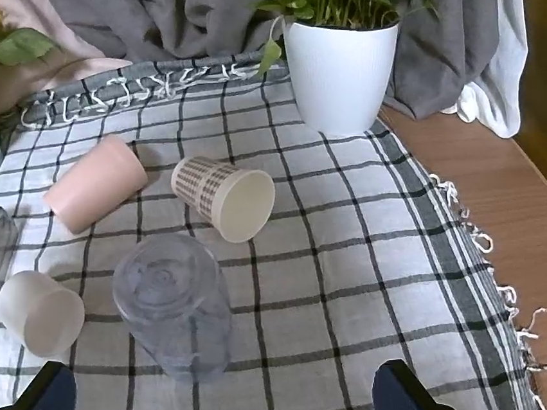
Prompt: If one person said the plant is left of the paper cup seen at (228,198) and another said the paper cup seen at (228,198) is left of the plant, which claim would be wrong, the second claim or the first claim?
Response: the first claim

Prompt: If you flipped this picture across its vertical axis, on which side of the white cup seen at (42,315) would the plant be: left or right?
Response: left

Prompt: If the pink cup seen at (96,193) and the paper cup seen at (228,198) were accidentally swapped, on which side of the paper cup seen at (228,198) would the pink cup seen at (96,193) then be, left or right?
Response: right

Prompt: Taking max over x of the image's centre point and the white cup seen at (42,315), which would be picked, the centre or the object?
Response: the centre

